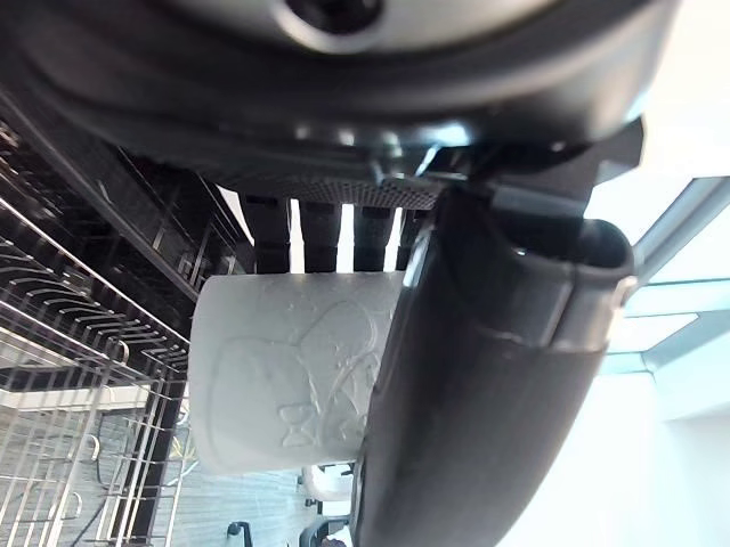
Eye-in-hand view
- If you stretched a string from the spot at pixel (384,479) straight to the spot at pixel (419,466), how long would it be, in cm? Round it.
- Around 1 cm.
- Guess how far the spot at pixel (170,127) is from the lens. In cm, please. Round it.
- Around 5 cm.
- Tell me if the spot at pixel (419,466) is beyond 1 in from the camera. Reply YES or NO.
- YES.
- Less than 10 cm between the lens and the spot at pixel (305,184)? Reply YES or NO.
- YES.
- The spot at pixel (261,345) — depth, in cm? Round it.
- Around 10 cm.
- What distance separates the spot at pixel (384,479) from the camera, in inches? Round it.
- Around 3 in.
